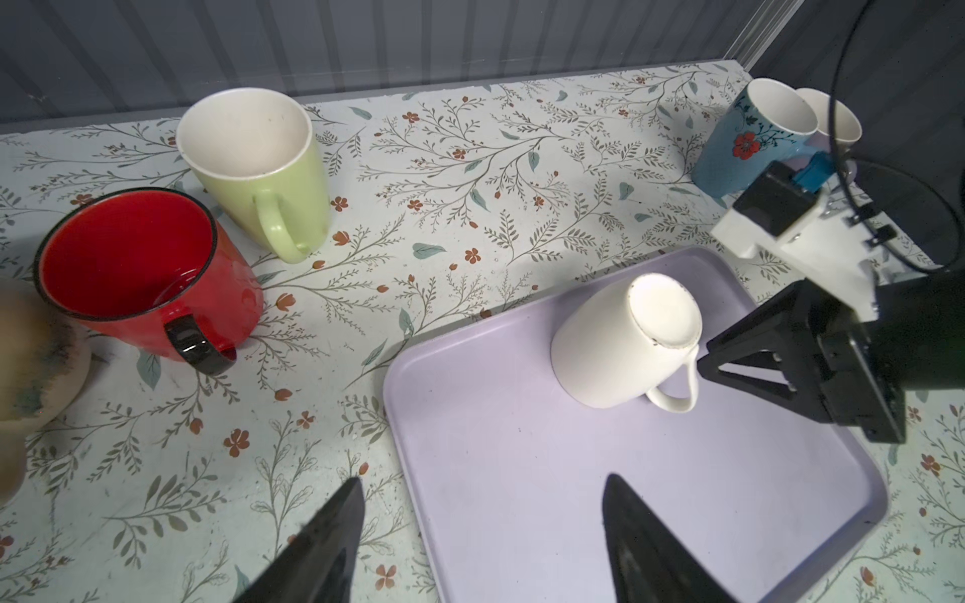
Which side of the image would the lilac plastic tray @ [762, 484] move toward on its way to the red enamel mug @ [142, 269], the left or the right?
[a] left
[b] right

a

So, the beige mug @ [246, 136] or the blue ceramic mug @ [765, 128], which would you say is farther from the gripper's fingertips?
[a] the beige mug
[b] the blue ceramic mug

b

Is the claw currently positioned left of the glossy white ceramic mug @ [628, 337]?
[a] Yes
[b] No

a

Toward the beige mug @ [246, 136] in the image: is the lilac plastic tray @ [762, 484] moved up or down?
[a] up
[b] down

a

